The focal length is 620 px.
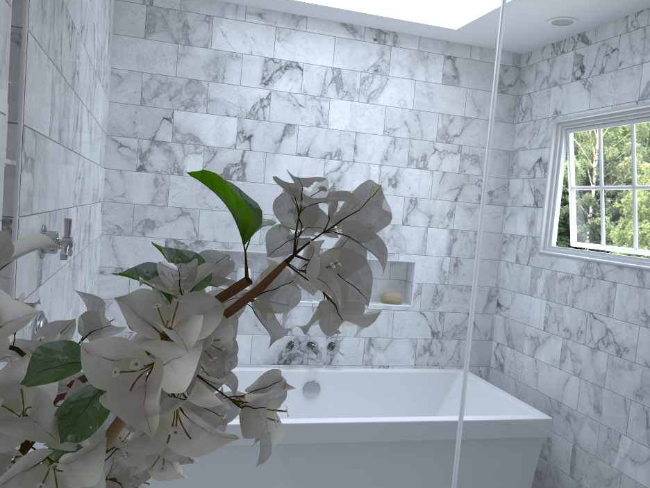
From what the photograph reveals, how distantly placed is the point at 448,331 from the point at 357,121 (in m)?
2.07

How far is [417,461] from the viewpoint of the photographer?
376cm

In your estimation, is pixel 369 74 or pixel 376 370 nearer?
pixel 376 370

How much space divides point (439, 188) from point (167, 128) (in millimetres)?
2497

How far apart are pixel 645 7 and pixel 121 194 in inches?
181

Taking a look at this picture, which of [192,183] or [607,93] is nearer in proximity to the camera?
[607,93]

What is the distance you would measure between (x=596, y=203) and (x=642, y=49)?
1.28 m

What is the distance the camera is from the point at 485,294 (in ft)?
16.5

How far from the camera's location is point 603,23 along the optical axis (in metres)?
5.19

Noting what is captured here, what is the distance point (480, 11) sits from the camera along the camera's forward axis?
5.45m

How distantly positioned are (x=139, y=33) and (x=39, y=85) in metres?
1.79

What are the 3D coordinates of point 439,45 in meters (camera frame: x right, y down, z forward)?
(1.07, -1.86, 5.80)

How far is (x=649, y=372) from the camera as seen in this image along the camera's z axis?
12.3ft

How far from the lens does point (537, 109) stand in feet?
17.9

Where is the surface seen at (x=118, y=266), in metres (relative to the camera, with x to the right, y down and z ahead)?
(-1.74, 0.19, 5.19)

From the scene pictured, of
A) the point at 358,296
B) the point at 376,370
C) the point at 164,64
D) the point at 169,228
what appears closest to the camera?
the point at 358,296

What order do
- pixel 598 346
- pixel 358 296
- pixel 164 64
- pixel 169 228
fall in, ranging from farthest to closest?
1. pixel 164 64
2. pixel 169 228
3. pixel 598 346
4. pixel 358 296

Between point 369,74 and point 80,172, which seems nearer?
point 80,172

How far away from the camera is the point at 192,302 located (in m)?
0.37

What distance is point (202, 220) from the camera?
5349 mm

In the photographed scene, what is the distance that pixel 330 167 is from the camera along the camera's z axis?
18.1 ft

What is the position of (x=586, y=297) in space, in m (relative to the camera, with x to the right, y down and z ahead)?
(1.85, 0.38, 4.35)

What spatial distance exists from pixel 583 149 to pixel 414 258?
1.63m
